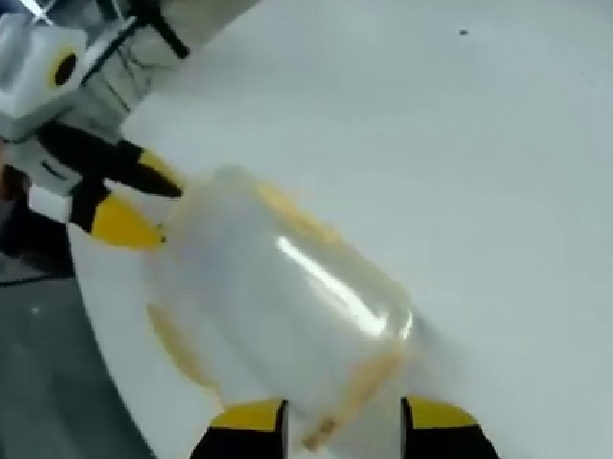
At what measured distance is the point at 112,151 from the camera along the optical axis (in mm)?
201

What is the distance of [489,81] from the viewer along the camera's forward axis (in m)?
0.25

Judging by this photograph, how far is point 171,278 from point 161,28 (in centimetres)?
74.3

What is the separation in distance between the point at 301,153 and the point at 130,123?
43.7 cm

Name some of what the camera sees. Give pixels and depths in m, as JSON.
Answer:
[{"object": "container", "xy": [272, 297], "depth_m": 0.236}]

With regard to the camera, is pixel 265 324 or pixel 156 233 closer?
pixel 156 233

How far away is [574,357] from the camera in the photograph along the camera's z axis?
5.20 inches

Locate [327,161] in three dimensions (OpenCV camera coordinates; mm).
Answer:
(18, -62, 272)

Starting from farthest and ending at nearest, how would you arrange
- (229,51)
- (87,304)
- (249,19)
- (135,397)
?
(249,19) → (229,51) → (87,304) → (135,397)

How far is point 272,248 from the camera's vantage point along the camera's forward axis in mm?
255

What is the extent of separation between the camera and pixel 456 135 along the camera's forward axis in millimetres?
236

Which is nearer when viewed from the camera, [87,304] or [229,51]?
[87,304]

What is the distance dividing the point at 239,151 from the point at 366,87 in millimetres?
154

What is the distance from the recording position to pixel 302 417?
18.8cm

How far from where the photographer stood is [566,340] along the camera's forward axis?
140 mm

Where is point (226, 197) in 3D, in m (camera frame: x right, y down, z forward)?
(-0.081, -0.033, 0.301)

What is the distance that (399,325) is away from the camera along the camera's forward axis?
7.55 inches

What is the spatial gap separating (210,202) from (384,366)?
0.23m
